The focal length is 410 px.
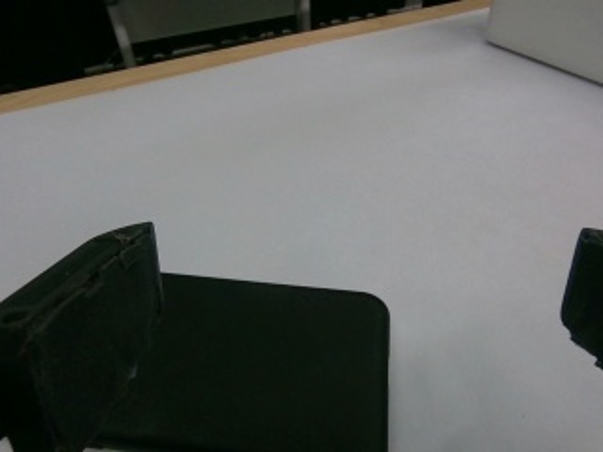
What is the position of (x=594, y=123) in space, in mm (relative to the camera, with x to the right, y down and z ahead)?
(233, -82, 310)

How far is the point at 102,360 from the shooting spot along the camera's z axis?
0.233ft

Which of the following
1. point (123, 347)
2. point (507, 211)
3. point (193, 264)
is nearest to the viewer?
point (123, 347)

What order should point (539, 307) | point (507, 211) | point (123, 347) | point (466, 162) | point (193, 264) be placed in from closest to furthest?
point (123, 347)
point (539, 307)
point (193, 264)
point (507, 211)
point (466, 162)

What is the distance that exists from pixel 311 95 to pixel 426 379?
0.267 m

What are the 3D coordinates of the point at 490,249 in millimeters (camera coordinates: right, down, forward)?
(102, 13, 215)

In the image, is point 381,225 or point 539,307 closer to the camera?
point 539,307

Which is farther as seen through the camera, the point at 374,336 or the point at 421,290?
the point at 421,290

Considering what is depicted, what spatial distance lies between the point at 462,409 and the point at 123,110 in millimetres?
330

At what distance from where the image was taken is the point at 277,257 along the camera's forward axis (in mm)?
217

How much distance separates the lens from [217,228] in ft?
0.773

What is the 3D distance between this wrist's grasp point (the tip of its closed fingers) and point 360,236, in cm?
11.6

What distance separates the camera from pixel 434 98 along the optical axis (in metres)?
0.349

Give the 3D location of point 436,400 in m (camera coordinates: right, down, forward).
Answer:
(0.053, 0.069, 0.158)

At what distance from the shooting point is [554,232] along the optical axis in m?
0.223

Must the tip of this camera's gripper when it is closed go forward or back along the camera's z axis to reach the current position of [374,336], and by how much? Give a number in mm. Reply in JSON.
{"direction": "forward", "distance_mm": 56}

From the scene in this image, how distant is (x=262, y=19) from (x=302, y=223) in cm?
174.3

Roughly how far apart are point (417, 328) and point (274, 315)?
64 millimetres

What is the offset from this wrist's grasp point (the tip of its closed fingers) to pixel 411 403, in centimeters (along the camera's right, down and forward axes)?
(2.7, 6.2, 4.4)

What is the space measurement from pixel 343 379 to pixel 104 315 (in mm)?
107

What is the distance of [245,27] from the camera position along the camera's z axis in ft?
6.247

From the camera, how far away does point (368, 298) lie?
0.183 meters

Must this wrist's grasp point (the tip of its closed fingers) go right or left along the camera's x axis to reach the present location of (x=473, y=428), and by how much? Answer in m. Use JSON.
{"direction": "right", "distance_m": 0.049}

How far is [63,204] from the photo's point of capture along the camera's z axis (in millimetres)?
257

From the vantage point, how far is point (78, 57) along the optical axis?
58.09 inches

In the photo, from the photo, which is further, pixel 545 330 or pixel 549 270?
pixel 549 270

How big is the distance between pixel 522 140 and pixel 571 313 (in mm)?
253
